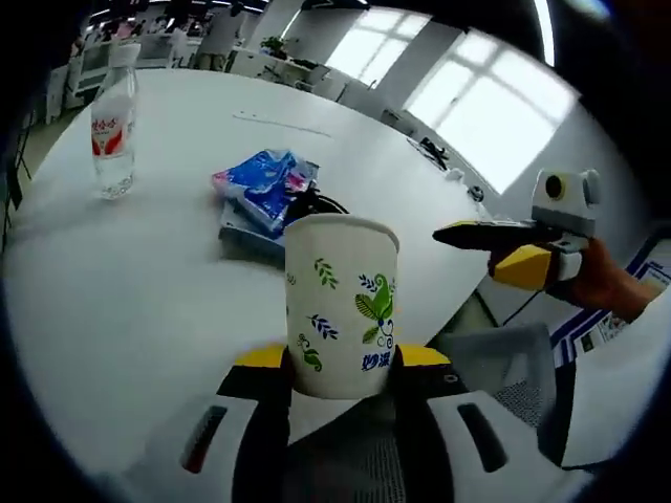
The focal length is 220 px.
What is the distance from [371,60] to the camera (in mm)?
2636

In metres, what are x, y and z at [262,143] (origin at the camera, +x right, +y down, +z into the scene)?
(-0.157, -0.209, 0.380)

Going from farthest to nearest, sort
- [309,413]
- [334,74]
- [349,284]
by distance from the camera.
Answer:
1. [334,74]
2. [309,413]
3. [349,284]

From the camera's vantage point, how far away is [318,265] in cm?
9.3

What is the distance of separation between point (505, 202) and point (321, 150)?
220.1 centimetres

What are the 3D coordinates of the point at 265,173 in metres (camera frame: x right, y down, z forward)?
(-0.104, -0.104, 0.277)

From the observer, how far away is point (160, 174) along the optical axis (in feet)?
0.689

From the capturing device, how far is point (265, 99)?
576 millimetres

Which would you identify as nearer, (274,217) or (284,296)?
(284,296)

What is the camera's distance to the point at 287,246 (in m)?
0.106

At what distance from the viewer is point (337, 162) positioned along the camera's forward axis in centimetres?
48.0

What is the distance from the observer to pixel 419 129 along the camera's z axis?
7.863 feet

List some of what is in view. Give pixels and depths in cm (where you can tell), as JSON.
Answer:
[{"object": "blue plastic packet", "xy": [261, 191], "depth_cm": 23.3}, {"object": "white round tabletop", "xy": [127, 294]}, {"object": "clear water bottle", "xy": [113, 124]}]

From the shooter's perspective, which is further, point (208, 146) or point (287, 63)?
point (287, 63)

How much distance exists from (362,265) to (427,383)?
5.7cm

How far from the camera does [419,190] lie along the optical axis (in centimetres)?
68.3

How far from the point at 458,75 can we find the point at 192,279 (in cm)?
320.1

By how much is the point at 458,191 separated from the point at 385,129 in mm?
586
